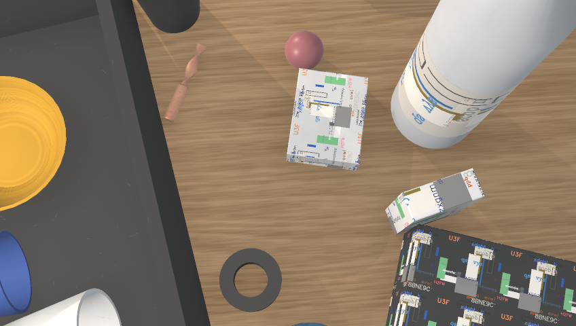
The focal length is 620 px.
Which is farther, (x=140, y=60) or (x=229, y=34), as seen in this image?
(x=229, y=34)

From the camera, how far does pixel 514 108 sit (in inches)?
25.35

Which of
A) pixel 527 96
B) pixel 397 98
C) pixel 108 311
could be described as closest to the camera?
pixel 108 311

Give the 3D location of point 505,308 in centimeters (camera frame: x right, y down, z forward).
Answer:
(18.5, 12.4, 53.0)

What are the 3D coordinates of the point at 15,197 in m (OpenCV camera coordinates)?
(-0.258, 0.033, 0.588)

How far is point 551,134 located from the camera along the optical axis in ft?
2.092

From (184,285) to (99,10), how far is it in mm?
220

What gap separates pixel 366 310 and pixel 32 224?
0.332 metres

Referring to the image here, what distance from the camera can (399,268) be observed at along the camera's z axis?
0.588 metres

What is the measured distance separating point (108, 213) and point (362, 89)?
0.277 m

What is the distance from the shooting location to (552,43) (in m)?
0.405

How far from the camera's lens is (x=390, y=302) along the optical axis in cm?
59.1

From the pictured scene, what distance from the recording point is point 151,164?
46.5cm

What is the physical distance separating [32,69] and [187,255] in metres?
0.267

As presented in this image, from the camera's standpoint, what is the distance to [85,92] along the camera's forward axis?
2.083 ft

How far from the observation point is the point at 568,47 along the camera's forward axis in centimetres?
66.3

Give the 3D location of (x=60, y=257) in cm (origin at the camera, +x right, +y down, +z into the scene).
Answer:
(-21.7, 9.0, 59.3)

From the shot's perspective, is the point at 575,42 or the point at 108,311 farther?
the point at 575,42

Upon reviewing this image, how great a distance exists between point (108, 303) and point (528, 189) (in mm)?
420

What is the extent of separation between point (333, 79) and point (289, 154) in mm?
89

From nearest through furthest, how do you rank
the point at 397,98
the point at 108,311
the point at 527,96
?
the point at 108,311 < the point at 397,98 < the point at 527,96

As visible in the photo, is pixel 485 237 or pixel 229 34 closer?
pixel 485 237

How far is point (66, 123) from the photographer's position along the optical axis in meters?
0.626
